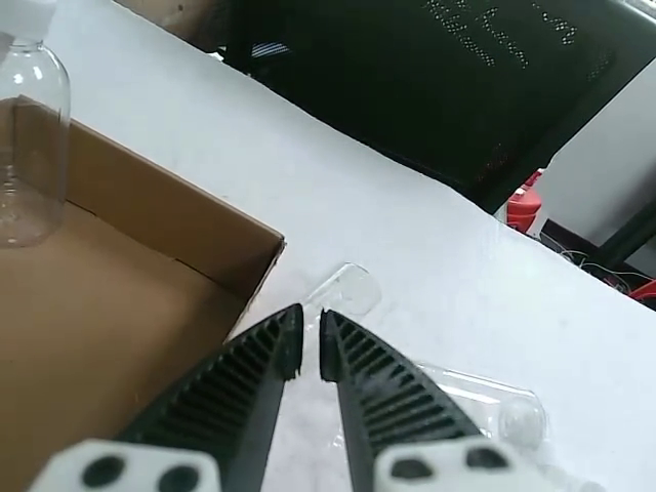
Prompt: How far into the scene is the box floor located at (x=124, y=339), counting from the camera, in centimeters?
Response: 21.3

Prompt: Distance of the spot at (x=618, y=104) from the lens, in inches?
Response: 61.5

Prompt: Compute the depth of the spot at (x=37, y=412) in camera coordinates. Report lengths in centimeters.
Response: 17.9

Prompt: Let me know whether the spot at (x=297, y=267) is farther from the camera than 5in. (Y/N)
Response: Y

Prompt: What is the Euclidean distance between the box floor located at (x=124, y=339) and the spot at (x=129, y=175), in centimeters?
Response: 8.0

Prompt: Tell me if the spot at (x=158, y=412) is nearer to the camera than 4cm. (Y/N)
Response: N

